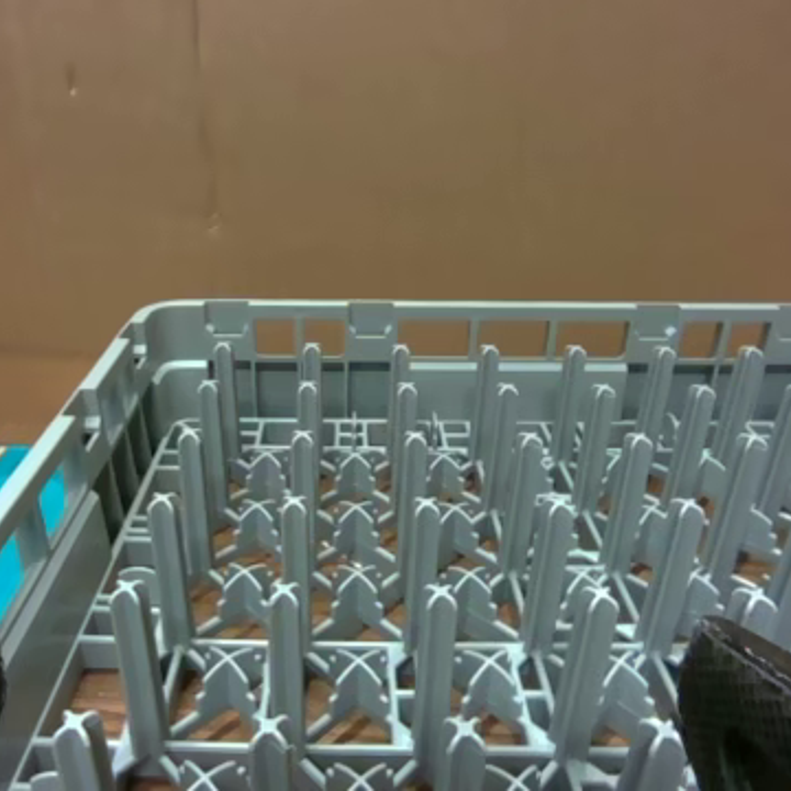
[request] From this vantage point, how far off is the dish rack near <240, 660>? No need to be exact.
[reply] around 30 centimetres
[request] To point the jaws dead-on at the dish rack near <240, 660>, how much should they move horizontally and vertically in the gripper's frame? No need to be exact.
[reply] left: 4 centimetres; down: 16 centimetres
